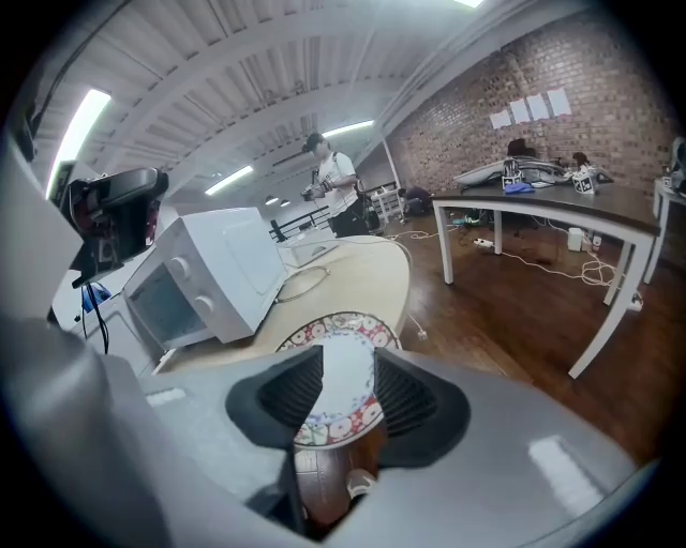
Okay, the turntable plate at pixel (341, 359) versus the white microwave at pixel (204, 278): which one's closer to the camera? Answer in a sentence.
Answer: Comparing the turntable plate at pixel (341, 359) and the white microwave at pixel (204, 278), the smaller distance from the camera belongs to the turntable plate.
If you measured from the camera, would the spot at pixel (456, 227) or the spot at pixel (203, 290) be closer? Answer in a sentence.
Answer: From the camera's viewpoint, the closer of the spot at pixel (456, 227) and the spot at pixel (203, 290) is the spot at pixel (203, 290).
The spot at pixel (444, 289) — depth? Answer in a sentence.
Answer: Seen from the camera, the spot at pixel (444, 289) lies at a depth of 1.20 m.
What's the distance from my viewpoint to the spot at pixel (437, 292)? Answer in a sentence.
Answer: The range from the camera to the spot at pixel (437, 292) is 1.21 m.
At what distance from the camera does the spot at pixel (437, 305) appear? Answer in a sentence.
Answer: The distance between the lens and the spot at pixel (437, 305) is 1.10 m.
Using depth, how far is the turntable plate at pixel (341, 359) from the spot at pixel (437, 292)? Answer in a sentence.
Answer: Measured in 3D, the distance from the turntable plate at pixel (341, 359) to the spot at pixel (437, 292) is 1.27 m.
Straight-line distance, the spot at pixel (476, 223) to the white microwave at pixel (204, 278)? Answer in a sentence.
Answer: The Euclidean distance from the spot at pixel (476, 223) to the white microwave at pixel (204, 278) measures 2.73 m.
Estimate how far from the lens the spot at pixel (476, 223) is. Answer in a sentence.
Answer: As far as I can tell, the spot at pixel (476, 223) is 1.87 m from the camera.
